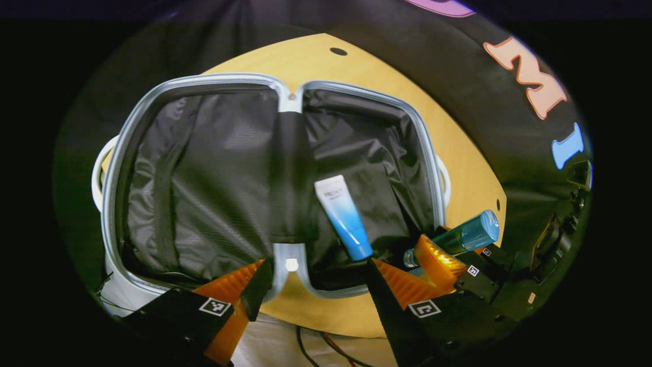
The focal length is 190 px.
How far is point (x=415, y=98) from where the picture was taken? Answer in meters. 0.432 meters
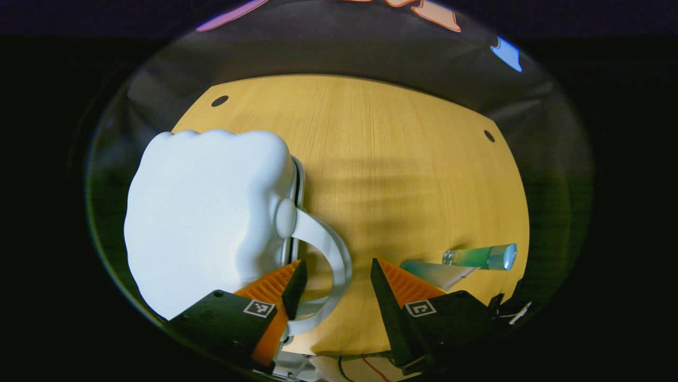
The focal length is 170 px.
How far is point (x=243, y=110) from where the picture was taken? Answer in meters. 0.301 meters
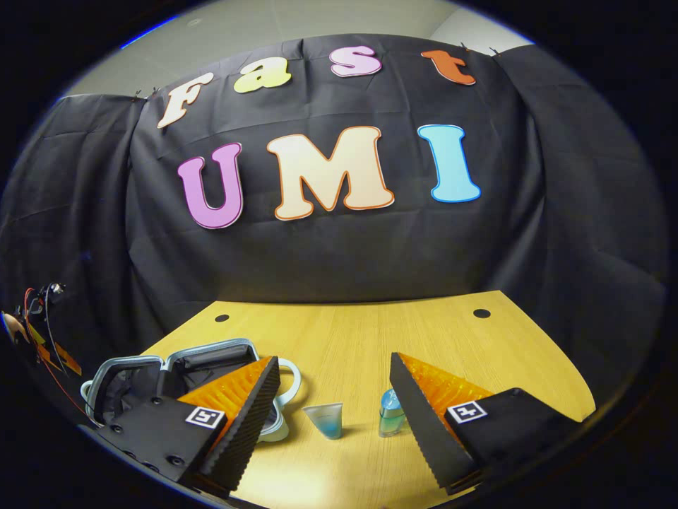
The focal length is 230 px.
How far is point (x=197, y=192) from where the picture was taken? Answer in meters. 0.654 meters
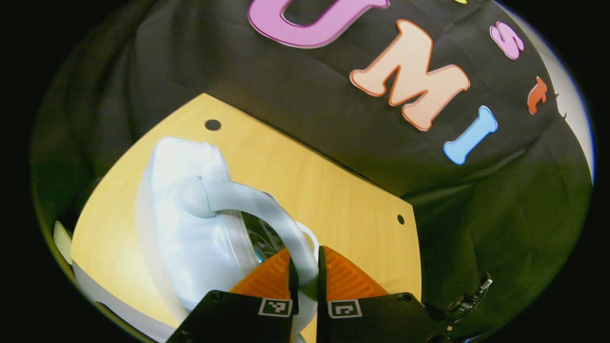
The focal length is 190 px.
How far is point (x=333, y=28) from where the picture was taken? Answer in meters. 0.320 meters
